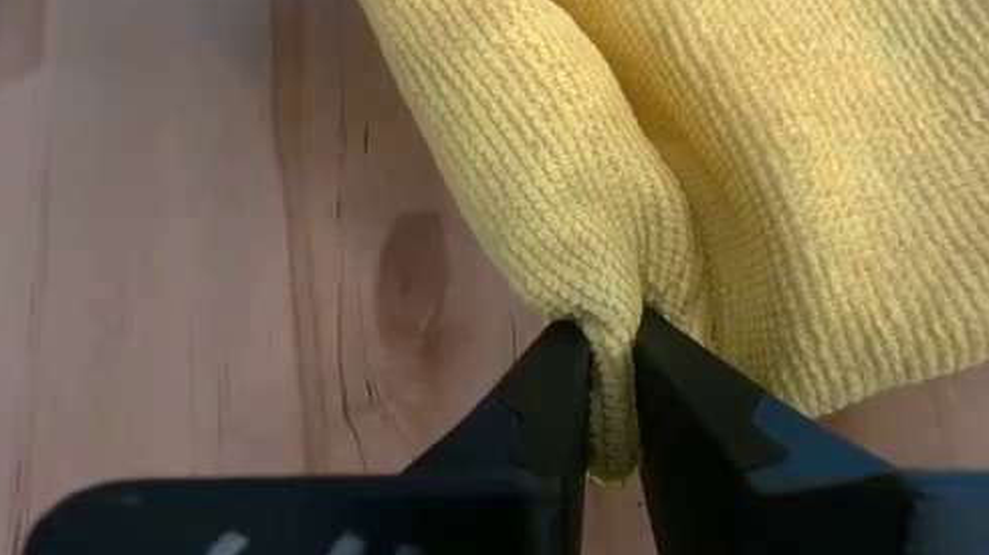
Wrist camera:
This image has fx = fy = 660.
(1) In the gripper's own frame, where vertically is the cloth at x=794, y=85 compared with the gripper's line of pointing? In cm, please. Answer in JSON. Positive means up.
Solution: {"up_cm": 4.0}
(2) Along the gripper's forward direction, how far do the fingertips have left to the cloth at x=794, y=85? In cm, please. Answer in JSON.
Solution: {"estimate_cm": 1.6}
(3) In the left-right direction, how far is the cloth at x=794, y=85 from the fingers? In cm, please. Answer in JSON. Positive means right.
Solution: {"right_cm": 3.0}
